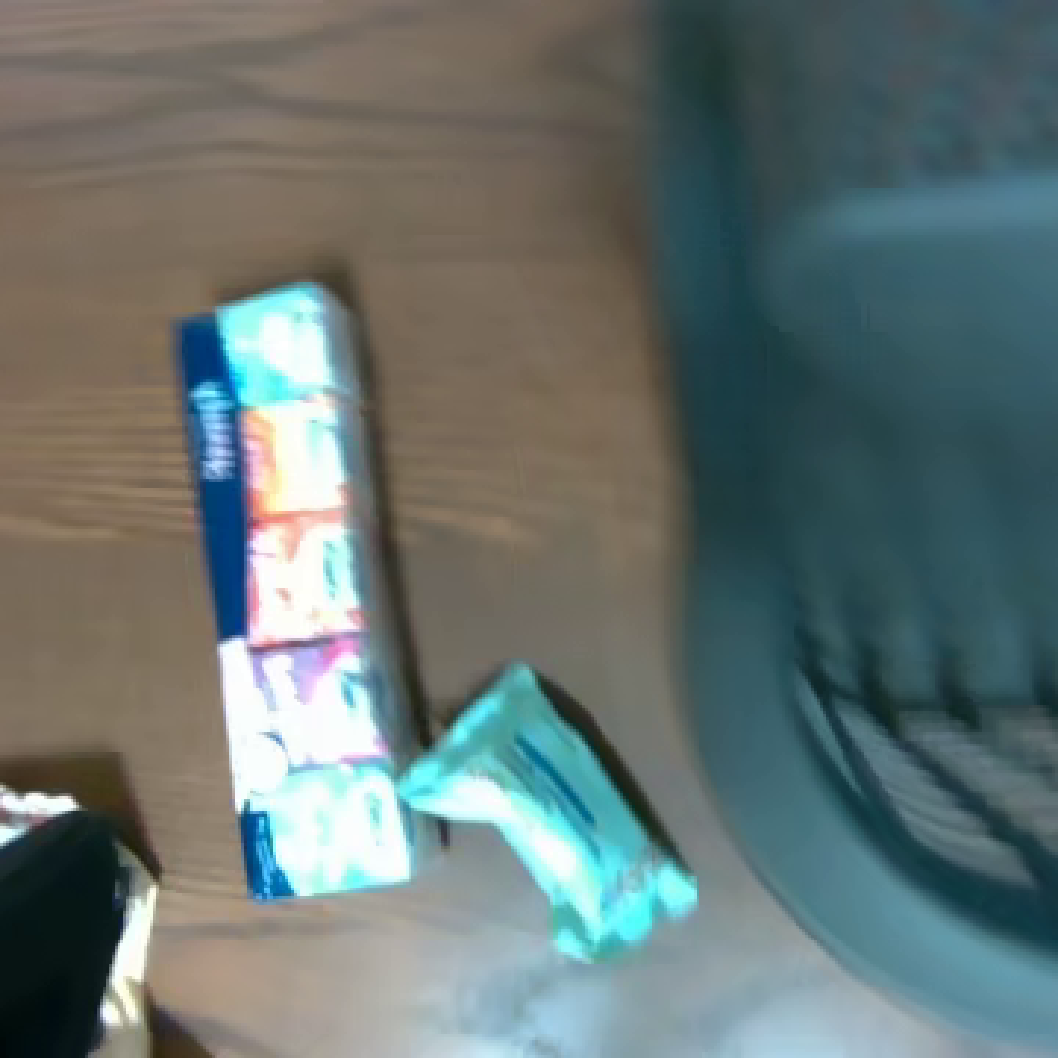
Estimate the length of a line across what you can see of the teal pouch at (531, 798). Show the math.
Actual size ≈ 12.2 cm
Endpoints: (455, 722), (657, 924)
Apparent size = √((657 − 455)² + (924 − 722)²) = 286 px
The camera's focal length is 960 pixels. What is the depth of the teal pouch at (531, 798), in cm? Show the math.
Depth = focal length × actual size / apparent size = 960 × 12.2 / 286 = 41.0 cm
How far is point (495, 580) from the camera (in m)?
0.47
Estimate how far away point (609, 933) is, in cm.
39.3
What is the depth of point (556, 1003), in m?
0.43
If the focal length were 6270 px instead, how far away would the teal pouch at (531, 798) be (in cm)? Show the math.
Depth = focal length × actual size / apparent size = 6270 × 12.2 / 286 = 267.5 cm
